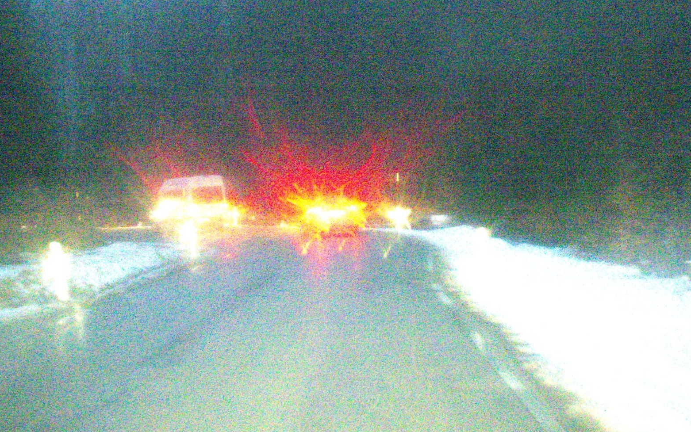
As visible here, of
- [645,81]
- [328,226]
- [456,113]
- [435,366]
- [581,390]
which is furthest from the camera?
[456,113]

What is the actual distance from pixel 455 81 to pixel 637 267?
35709 mm

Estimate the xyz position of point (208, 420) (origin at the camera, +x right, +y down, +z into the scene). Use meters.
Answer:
(-0.95, 1.40, 10.49)

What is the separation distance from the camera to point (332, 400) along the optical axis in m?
11.2

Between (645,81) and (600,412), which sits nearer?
(600,412)

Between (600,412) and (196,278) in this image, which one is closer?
(600,412)

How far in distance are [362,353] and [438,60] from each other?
51201mm

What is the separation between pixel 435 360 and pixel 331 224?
39106 mm

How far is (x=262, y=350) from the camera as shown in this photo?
15103 millimetres

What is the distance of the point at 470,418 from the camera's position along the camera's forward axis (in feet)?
34.0

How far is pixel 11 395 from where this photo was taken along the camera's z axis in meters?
12.2

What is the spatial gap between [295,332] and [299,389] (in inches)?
216

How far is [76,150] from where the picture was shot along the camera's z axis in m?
51.0

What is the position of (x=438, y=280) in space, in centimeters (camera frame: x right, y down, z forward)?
(165, 114, 2706)

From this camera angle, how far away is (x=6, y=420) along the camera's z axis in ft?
34.9

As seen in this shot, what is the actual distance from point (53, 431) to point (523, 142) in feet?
167

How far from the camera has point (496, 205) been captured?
2557 inches

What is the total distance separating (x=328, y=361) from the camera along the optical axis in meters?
14.1

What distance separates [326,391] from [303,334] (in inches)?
182

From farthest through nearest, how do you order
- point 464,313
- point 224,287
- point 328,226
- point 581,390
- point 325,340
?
point 328,226 > point 224,287 > point 464,313 > point 325,340 > point 581,390

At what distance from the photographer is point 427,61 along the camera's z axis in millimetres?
64969

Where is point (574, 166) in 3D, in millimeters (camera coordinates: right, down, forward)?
(8408, -1812, 55733)

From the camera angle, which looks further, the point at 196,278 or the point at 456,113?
the point at 456,113
